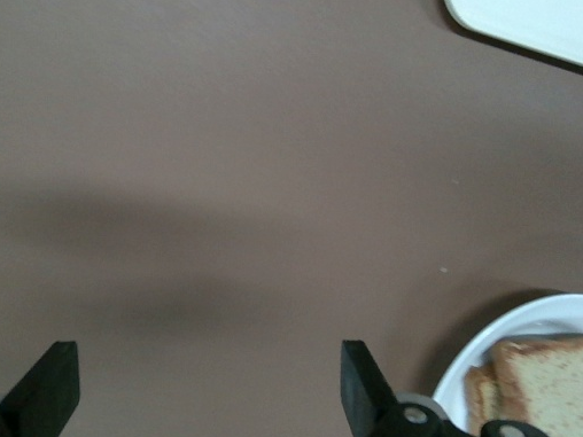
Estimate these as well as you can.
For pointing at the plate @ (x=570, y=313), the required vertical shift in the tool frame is down.
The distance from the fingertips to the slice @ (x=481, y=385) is 11.6 inches.
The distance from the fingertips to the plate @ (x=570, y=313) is 13.4 inches.
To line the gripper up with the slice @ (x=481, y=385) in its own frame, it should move 8.0 inches right and 4.6 inches down.
